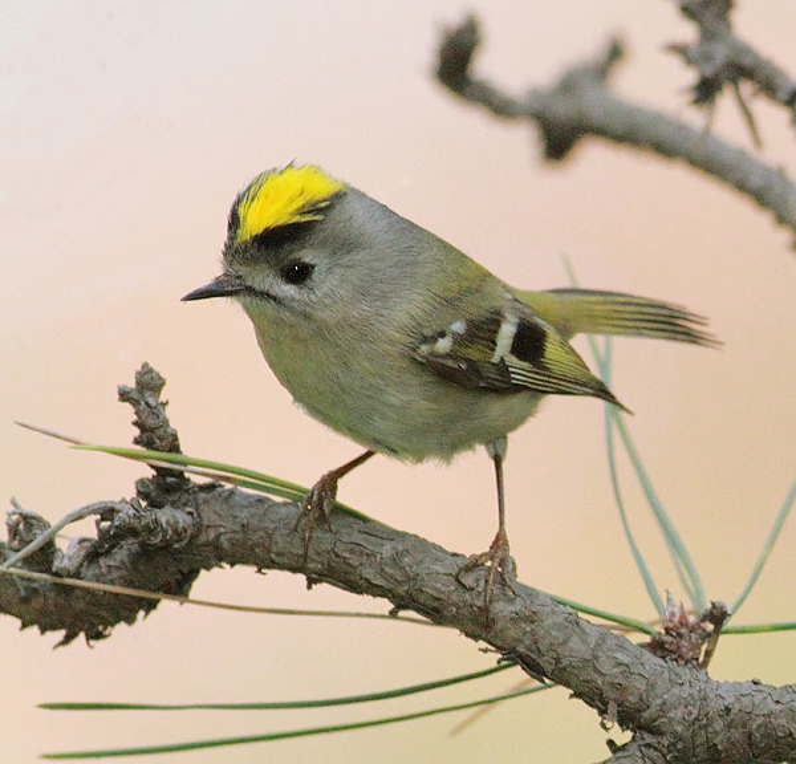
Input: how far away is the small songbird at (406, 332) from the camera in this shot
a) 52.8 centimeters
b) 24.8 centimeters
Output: b)
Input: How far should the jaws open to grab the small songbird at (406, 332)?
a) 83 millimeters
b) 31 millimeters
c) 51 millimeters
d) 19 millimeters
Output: c)
